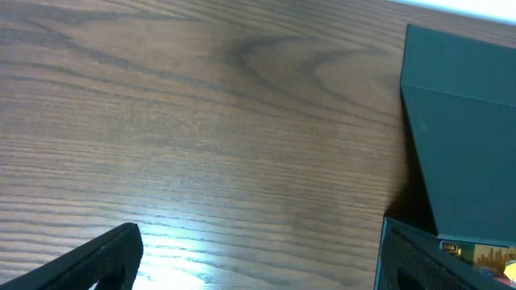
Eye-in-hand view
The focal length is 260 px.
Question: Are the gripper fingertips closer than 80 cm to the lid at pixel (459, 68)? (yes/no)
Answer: Yes.

